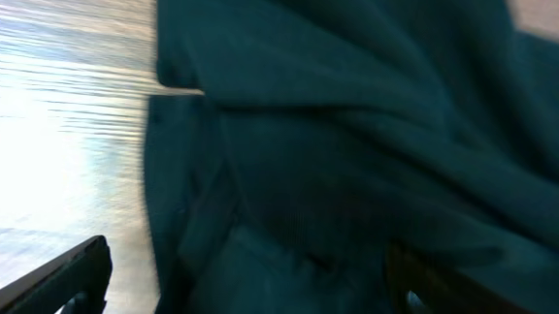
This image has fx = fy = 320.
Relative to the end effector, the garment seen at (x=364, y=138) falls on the right.
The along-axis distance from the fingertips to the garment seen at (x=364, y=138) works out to 8 centimetres.
